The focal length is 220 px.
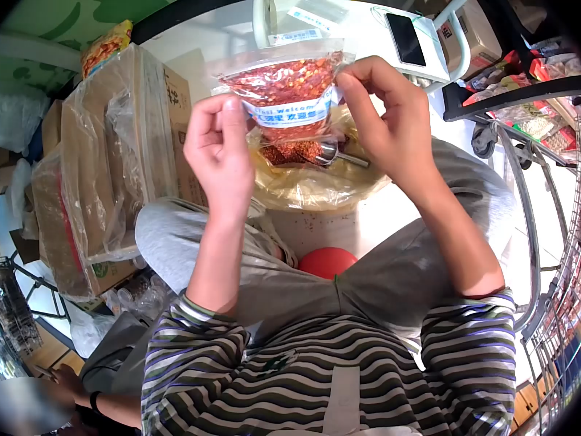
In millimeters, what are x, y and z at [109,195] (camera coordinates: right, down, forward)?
(-592, -78, 550)

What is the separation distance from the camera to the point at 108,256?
1.420 ft

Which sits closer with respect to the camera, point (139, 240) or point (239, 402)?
point (239, 402)

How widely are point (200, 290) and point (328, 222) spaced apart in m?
0.516

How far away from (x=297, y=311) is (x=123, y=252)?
433 millimetres

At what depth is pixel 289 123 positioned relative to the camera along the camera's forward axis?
0.195 metres

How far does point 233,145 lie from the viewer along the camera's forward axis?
184 millimetres

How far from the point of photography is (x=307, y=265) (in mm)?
803

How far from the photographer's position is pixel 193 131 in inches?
7.11

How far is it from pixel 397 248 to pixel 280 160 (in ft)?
1.468

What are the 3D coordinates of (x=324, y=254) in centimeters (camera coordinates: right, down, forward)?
(12.1, 12.6, 76.6)

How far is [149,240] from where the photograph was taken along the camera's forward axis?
0.283 metres

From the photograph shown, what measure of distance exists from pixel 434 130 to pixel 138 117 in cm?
90.7

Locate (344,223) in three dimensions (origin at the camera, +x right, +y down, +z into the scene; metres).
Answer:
(0.178, 0.019, 0.717)

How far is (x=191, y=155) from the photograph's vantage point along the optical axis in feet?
0.622

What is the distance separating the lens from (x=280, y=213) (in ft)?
2.381

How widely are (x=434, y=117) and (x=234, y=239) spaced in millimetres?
812

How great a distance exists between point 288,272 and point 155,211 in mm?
255

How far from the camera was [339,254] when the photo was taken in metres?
0.739
